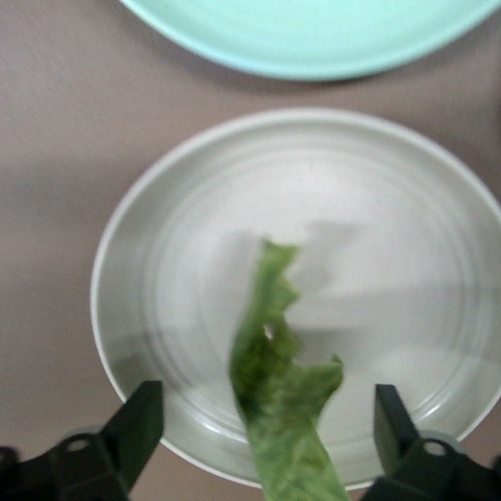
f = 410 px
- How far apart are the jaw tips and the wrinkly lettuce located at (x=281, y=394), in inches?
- 0.3 in
